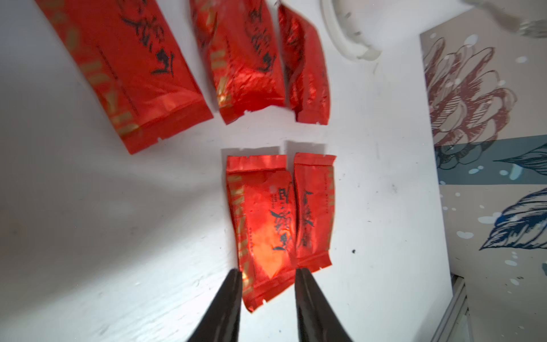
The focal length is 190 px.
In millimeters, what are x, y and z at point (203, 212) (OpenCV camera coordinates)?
(-48, 30, 137)

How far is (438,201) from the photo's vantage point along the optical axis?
39.2 cm

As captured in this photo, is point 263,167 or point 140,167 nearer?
point 140,167

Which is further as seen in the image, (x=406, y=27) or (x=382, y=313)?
(x=382, y=313)

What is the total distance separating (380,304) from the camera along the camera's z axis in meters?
0.258

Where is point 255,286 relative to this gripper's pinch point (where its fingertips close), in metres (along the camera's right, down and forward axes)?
(-0.011, 0.033, 0.049)

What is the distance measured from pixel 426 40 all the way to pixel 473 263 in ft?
1.614

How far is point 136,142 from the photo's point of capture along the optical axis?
109 mm

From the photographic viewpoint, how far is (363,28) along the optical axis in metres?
0.201

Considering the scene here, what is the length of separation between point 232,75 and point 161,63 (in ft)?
0.136

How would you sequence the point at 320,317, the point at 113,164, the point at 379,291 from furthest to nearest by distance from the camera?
1. the point at 379,291
2. the point at 113,164
3. the point at 320,317

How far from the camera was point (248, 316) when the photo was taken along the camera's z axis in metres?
0.153

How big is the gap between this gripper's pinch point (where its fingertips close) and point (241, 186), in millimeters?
66

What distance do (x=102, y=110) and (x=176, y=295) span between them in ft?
0.375

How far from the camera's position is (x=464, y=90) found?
15.65 inches

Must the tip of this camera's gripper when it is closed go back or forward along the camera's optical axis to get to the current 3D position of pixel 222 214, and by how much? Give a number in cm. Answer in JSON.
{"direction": "forward", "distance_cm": 5.0}

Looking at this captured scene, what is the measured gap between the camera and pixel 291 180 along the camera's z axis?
6.52 inches

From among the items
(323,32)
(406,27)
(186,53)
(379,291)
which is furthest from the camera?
(379,291)

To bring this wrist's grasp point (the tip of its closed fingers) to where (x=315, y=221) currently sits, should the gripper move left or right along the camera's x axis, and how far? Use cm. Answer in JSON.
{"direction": "right", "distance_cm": 4.2}

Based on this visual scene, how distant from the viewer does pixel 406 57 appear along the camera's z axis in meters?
0.339

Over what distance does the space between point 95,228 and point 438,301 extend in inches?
21.22

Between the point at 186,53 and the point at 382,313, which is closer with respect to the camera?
the point at 186,53

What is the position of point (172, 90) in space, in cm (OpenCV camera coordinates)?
(-6.0, -4.4, 11.7)

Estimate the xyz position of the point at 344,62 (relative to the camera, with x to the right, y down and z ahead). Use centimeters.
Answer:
(9.2, -12.3, 23.9)

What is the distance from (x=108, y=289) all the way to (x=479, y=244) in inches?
25.77

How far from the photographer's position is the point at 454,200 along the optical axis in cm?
44.9
